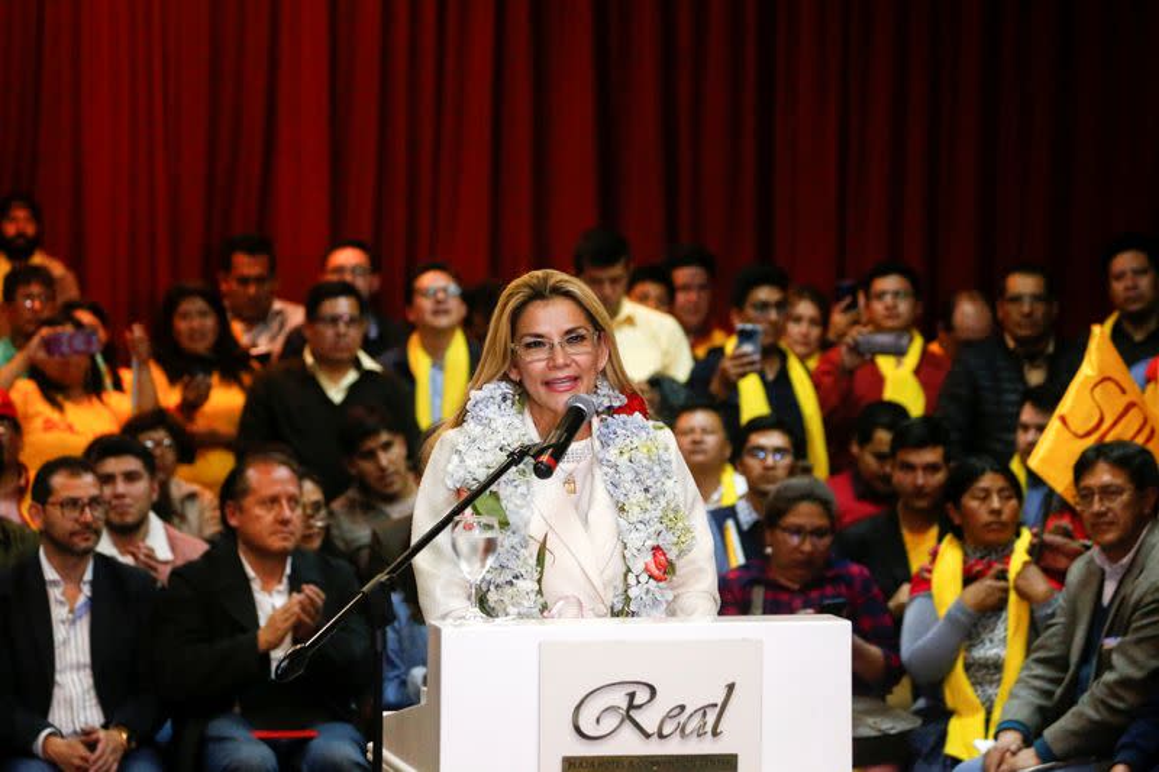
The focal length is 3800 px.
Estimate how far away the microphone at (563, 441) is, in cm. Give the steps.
Edge pixels: (590, 395), (534, 474)
True span across the view: about 16.8 cm
Apparent span = sqrt((590 - 534)^2 + (474 - 395)^2) = 97 px
Distance from the camera = focal length * true span / apparent span = 3800 * 16.8 / 97 = 658.1 cm
